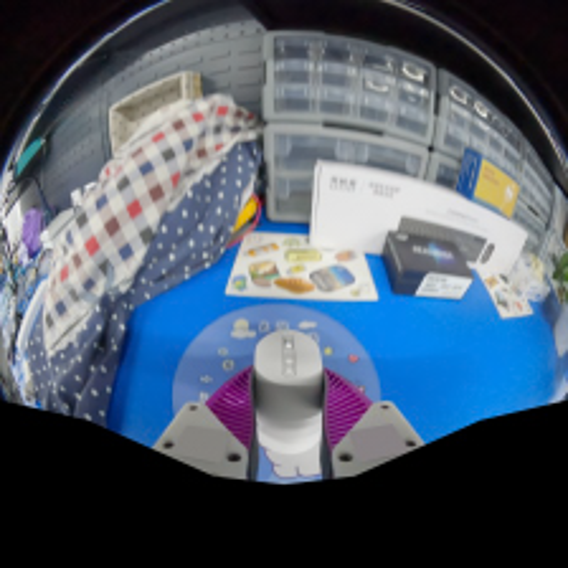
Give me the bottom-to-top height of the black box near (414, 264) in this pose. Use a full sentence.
In this pose, the height of the black box near (414, 264) is 53 mm.
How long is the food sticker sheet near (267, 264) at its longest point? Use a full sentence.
At full length, the food sticker sheet near (267, 264) measures close to 210 mm.
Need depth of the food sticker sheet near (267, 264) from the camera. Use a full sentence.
From the viewpoint of this photo, the food sticker sheet near (267, 264) is 337 mm away.
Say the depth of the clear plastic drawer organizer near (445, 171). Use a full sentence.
Relative to the camera, the clear plastic drawer organizer near (445, 171) sits at a depth of 276 mm.
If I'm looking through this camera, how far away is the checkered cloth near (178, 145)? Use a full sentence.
Along the camera's viewing axis, the checkered cloth near (178, 145) is 237 mm out.
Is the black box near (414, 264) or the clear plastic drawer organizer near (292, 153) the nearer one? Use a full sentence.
Comparing the black box near (414, 264) with the clear plastic drawer organizer near (292, 153), the nearer to the camera is the black box.
